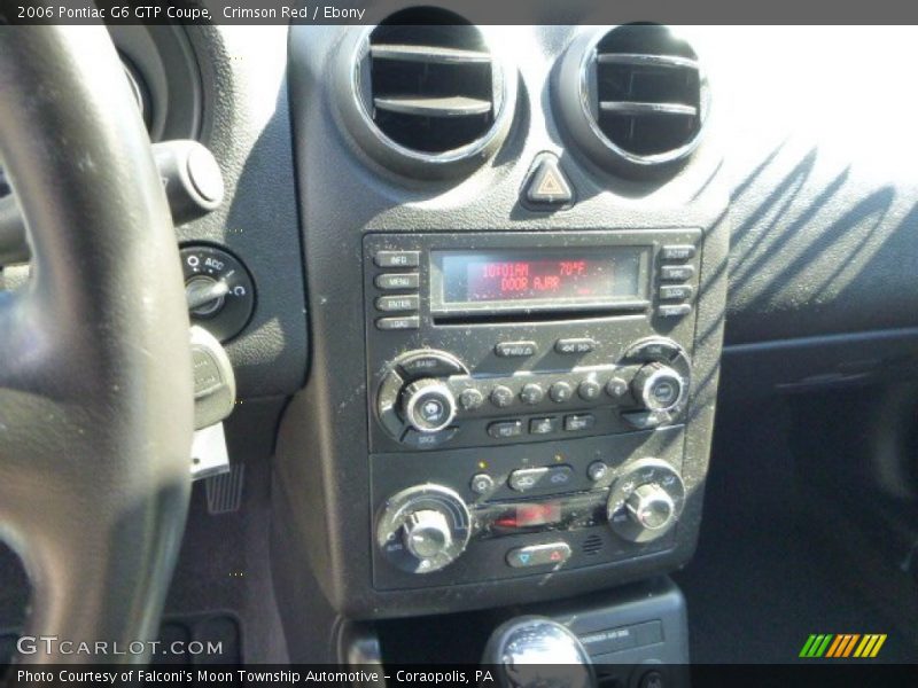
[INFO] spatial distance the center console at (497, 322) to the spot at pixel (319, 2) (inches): 8.3
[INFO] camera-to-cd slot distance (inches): 30.9
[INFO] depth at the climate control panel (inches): 32.4
